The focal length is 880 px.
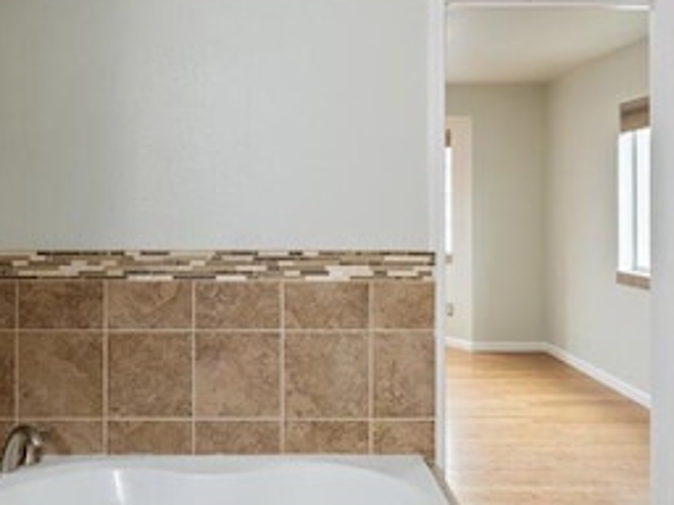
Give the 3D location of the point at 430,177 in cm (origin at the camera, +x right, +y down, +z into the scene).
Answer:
(31, -26, 300)

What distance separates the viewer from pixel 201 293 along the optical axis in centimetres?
293

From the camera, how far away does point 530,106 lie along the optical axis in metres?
7.72

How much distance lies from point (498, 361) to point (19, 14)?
537 centimetres

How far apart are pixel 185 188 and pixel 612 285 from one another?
432 centimetres

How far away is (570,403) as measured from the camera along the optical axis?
5.92m

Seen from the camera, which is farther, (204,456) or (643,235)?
(643,235)

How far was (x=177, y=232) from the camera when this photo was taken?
2.94 metres

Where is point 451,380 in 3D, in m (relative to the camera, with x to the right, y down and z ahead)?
(0.84, 0.95, 6.68)

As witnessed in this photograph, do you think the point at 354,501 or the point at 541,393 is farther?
the point at 541,393

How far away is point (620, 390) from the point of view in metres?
6.25

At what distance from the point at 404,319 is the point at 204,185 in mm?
811

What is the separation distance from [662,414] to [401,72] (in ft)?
4.67

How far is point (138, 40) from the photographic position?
2.91 meters

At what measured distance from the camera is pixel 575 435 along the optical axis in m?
5.14

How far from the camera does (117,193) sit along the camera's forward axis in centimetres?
292

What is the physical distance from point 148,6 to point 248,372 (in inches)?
50.3

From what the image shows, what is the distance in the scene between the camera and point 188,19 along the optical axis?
9.57 ft

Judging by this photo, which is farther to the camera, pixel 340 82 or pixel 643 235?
pixel 643 235

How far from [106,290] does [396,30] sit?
4.31 ft

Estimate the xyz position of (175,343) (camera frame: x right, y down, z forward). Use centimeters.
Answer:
(-55, 30, 292)
